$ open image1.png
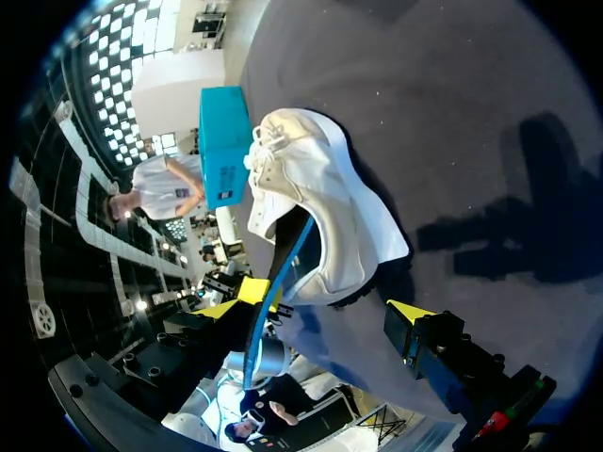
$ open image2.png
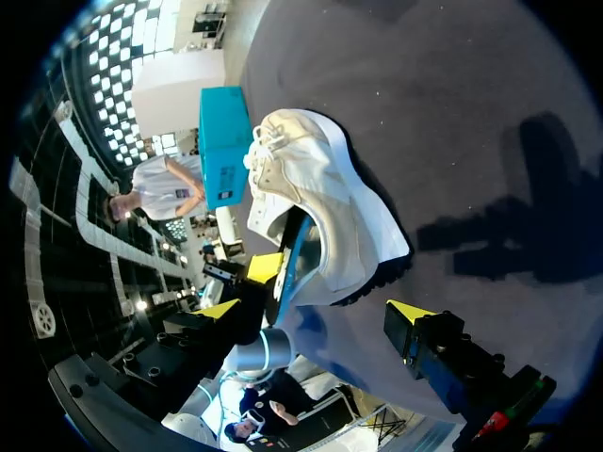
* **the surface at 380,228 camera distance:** 19.0 centimetres
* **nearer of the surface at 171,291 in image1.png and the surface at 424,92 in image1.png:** The surface at 424,92 in image1.png
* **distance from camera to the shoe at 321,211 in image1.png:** 16.6 centimetres
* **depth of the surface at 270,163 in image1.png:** 17.8 centimetres
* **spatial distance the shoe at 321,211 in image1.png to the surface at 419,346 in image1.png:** 12.7 centimetres
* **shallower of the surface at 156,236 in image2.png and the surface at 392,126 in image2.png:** The surface at 392,126 in image2.png
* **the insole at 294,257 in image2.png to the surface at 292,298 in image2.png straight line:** 3.8 centimetres
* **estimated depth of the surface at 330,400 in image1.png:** 191.5 centimetres
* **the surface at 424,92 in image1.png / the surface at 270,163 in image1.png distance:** 16.0 centimetres
